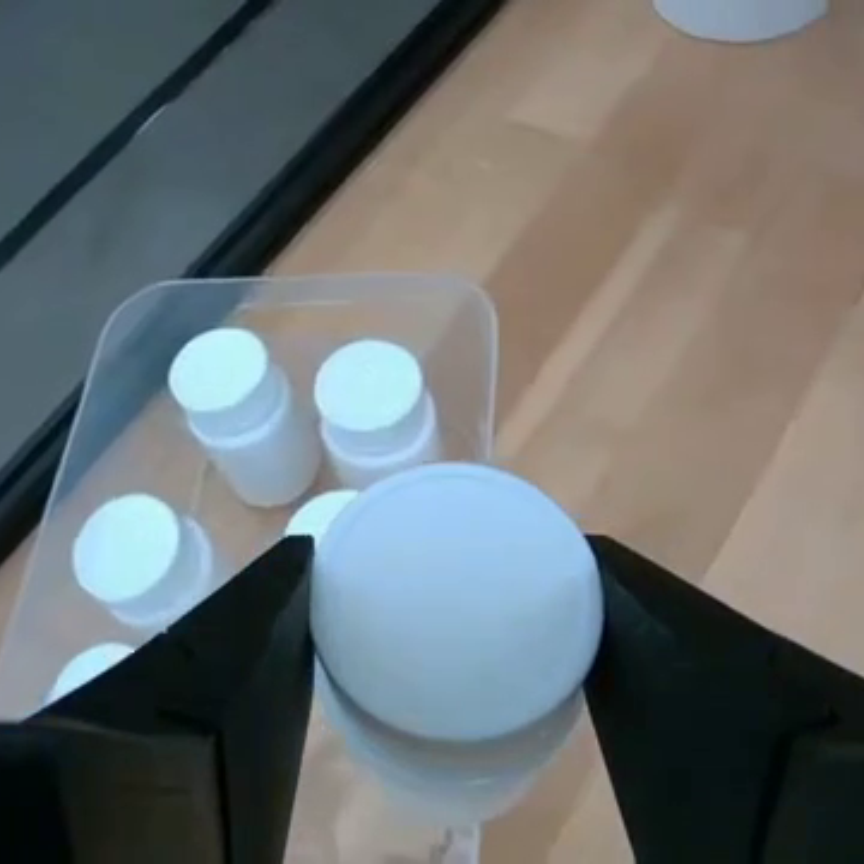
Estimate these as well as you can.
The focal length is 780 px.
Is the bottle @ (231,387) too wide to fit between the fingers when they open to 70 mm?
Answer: No
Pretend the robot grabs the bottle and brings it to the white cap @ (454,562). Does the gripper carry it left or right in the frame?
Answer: Right
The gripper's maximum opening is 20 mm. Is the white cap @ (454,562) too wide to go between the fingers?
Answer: Yes
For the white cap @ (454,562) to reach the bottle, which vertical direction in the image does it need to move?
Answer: Up
